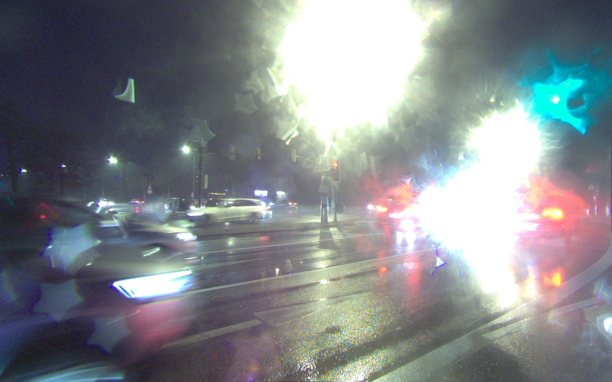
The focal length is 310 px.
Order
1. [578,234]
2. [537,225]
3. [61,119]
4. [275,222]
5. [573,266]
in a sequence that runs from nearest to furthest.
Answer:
[573,266]
[537,225]
[578,234]
[275,222]
[61,119]

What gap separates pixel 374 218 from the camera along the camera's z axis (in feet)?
37.0

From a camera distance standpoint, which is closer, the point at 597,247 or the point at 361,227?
the point at 597,247

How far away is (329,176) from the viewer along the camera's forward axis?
17251mm

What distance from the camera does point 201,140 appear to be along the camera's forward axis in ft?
86.2

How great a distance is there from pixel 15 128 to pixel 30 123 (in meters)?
1.03

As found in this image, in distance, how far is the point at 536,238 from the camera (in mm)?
9865

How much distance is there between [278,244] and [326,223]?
6.46 m

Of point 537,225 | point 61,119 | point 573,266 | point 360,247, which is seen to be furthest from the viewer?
point 61,119

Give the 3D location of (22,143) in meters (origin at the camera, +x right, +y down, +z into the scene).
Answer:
(-20.91, -3.50, 22.99)

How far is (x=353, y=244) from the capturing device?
9.30 metres

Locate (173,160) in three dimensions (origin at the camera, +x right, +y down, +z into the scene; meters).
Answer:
(-30.58, -7.13, 71.42)

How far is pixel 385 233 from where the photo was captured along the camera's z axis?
12.0 meters

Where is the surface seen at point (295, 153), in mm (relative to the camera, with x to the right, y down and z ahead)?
(-1356, -4050, 33442)

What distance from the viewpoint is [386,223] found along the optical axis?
10.9 m

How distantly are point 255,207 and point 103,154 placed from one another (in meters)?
26.0

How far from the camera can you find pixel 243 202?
18461 millimetres

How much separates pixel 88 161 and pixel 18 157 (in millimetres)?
6575

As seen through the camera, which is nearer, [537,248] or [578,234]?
[537,248]

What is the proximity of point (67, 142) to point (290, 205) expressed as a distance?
2757 cm

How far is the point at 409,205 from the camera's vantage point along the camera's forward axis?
10.6 metres

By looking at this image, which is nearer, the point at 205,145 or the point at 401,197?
the point at 401,197

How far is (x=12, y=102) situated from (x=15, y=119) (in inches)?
109
